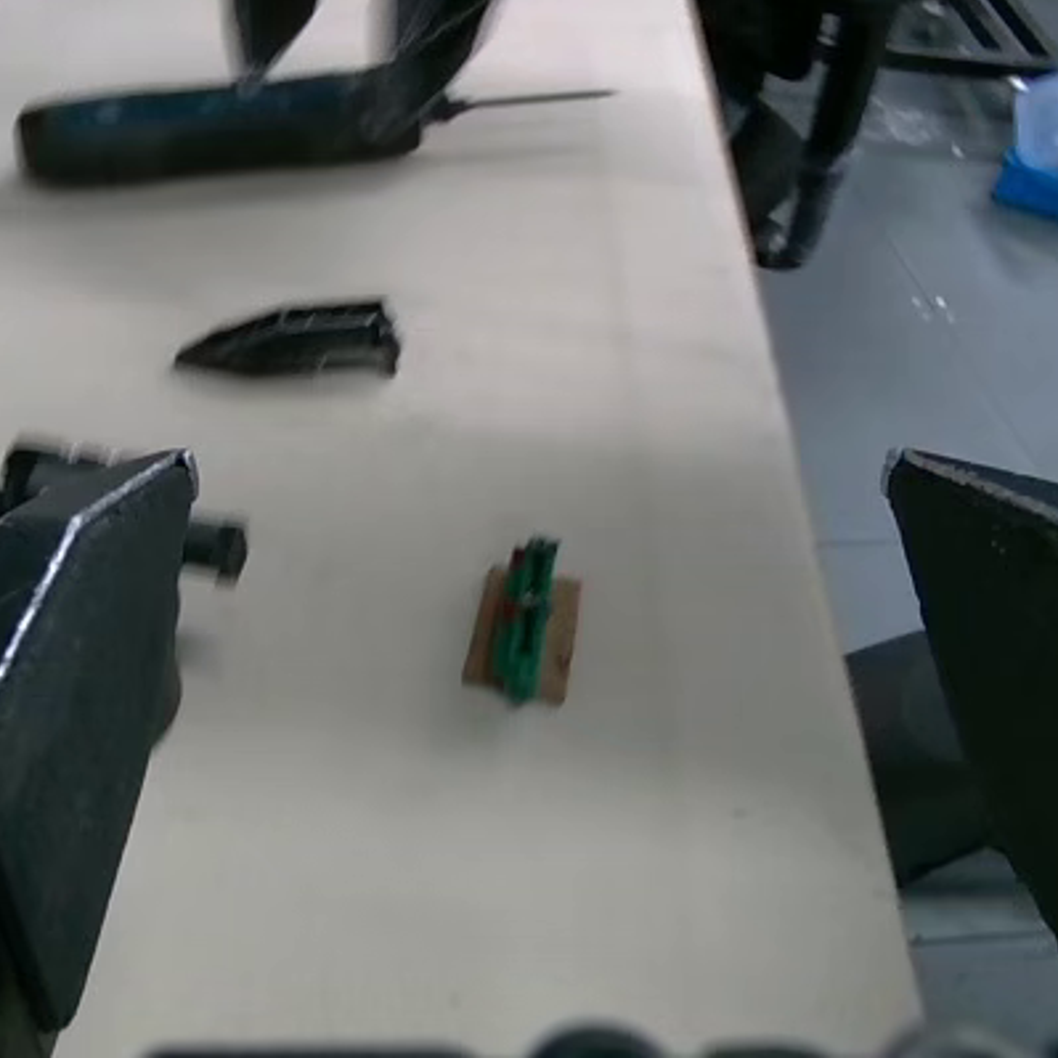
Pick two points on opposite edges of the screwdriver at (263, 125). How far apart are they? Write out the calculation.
Actual size: about 27.5 cm
Edges: (20, 148), (612, 93)
Apparent size = sqrt((612 - 20)^2 + (148 - 93)^2) = 595 px
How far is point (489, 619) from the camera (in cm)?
28.8
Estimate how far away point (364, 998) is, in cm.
21.9
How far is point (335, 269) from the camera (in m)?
0.402
